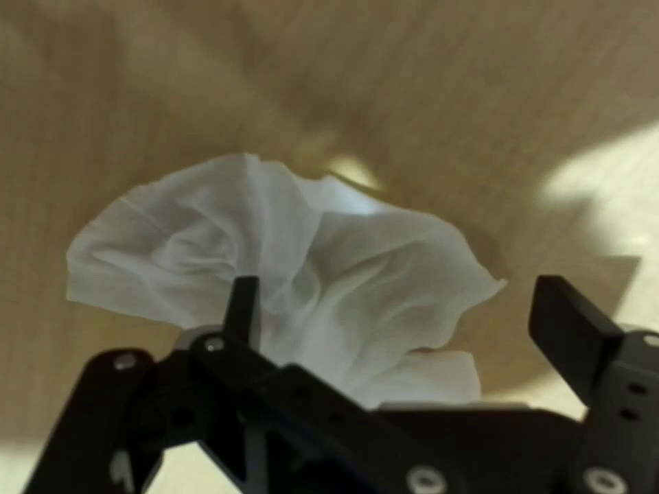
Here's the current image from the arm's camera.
[request] Can you tell if point <174, 455> is more than 100 millimetres away from the camera? Return a boolean.
[reply] True
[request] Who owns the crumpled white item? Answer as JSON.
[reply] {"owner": null, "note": "can't tell from the photo"}
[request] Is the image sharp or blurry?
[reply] Somewhat blurry
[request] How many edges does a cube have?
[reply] 12 edges
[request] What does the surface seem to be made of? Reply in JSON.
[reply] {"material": "wood"}
[request] Do you think point <154, 95> or point <157, 317> is closer to the camera?
[reply] Point <154, 95>
